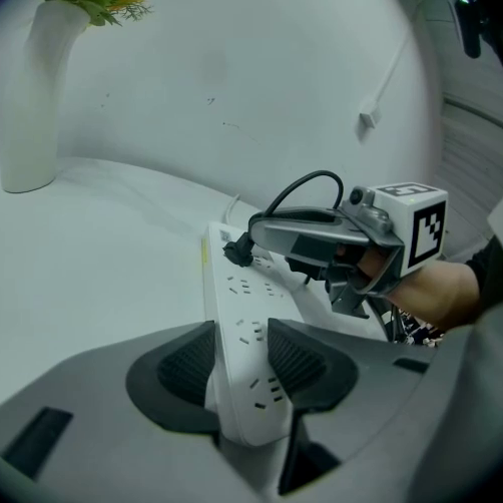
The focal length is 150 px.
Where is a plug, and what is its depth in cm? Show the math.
Pixel: (238, 253)
Edges: (228, 260), (252, 245)
Size in pixels = √((252 − 228)² + (260 − 245)²) = 28 px
True size ≈ 2.6 cm
Distance = focal length × true size ÷ size in pixels = 150 × 2.6 ÷ 28 = 13.9 cm
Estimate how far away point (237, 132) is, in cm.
35.7
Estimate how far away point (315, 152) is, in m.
0.464
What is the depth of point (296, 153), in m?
0.449
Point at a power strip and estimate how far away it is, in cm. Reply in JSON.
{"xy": [243, 322], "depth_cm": 10.8}
